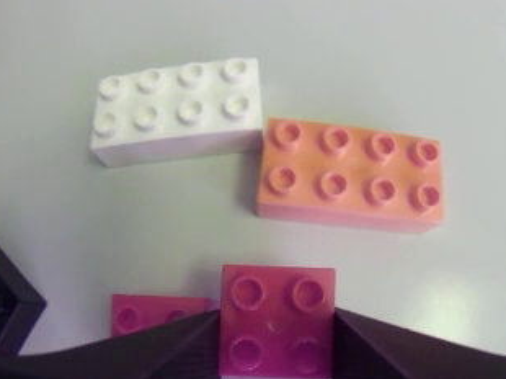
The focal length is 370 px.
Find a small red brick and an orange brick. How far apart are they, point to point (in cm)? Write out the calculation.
Small red brick: pixel (276, 319), depth ≈ 9.8 cm
Orange brick: pixel (348, 175), depth ≈ 11.9 cm
Offset in the image plane ≈ 4.7 cm
Depth offset = 11.9 − 9.8 = 2.1 cm
Straight-line distance = √(offset in the image plane² + depth offset²) = √(4.7² + 2.1²) = 5.1 cm
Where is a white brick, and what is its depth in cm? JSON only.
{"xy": [177, 113], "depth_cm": 12.3}
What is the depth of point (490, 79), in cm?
15.5
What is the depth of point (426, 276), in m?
0.131
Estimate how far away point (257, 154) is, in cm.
14.1
